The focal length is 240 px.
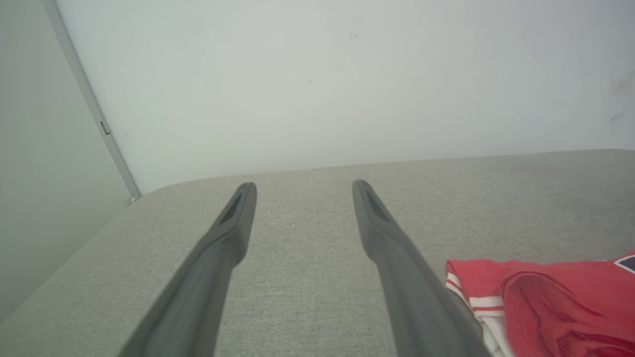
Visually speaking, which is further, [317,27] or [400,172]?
[317,27]

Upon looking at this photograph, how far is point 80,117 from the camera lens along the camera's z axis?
0.567 m

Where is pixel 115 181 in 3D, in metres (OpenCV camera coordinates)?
(-0.568, 0.028, 0.664)

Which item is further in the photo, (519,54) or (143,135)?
(143,135)

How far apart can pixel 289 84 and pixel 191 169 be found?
1.255 ft

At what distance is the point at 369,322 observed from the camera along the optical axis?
0.690 feet

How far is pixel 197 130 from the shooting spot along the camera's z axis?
0.653 meters

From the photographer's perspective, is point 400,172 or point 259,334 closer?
point 259,334

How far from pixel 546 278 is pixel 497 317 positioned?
4.9 cm

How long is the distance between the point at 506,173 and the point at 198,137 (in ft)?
2.316

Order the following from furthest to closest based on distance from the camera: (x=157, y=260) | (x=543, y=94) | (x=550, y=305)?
(x=543, y=94) → (x=157, y=260) → (x=550, y=305)

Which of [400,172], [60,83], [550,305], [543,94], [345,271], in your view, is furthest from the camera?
[543,94]

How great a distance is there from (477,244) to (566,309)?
11.1cm

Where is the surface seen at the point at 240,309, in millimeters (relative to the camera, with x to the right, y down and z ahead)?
(-73, 133, 229)

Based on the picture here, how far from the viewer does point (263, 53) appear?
56.9cm

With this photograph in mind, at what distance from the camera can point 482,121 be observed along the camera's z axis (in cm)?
63.3

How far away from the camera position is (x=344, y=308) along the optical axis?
22.2 cm

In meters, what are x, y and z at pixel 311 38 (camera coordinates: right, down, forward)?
(-0.014, -0.306, 0.554)

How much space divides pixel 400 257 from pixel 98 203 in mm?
802

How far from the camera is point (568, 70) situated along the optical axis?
57.5cm

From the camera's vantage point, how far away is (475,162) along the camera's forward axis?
0.467 m

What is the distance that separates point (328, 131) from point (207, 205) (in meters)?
0.362

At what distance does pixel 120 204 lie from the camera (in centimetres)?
67.6
